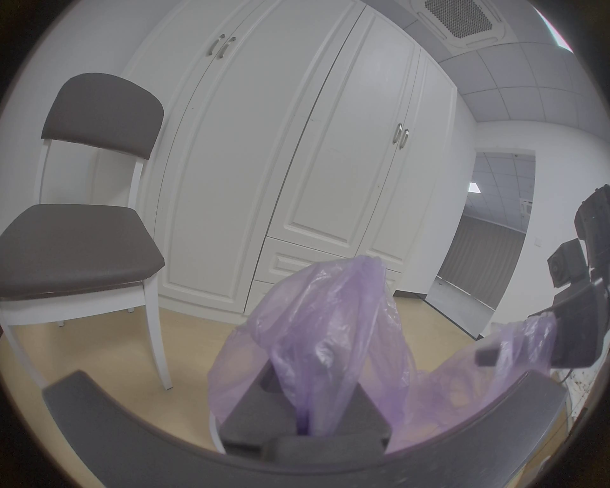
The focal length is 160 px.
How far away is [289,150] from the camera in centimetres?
50.4

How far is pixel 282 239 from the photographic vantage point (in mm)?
601

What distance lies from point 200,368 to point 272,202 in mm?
622

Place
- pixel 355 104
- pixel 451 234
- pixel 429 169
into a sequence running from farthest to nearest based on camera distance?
pixel 451 234 > pixel 429 169 > pixel 355 104

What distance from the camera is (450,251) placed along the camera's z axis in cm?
477.3

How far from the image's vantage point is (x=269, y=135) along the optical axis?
0.471 m

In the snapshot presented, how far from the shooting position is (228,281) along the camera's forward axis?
0.594 meters

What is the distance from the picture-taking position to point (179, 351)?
0.430 metres

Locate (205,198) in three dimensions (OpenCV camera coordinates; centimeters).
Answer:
(-32.5, -15.2, 48.0)

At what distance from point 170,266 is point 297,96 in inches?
29.89

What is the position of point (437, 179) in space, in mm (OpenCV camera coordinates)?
(738, -362, 721)

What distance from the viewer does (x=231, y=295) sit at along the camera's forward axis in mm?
618

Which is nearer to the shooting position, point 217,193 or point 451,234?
point 217,193

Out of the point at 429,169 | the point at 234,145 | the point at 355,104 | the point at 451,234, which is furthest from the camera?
the point at 451,234

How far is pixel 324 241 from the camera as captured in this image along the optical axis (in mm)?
651

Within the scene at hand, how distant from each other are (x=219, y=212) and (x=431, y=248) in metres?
2.240

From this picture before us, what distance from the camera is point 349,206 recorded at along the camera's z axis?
634 millimetres

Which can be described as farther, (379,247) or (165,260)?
(379,247)

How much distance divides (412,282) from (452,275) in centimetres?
515.5

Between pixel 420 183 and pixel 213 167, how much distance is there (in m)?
0.909

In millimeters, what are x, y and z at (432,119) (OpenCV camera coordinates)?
(676, -661, 593)

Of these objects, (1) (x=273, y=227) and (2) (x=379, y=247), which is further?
(2) (x=379, y=247)

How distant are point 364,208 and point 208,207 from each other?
23.27 inches
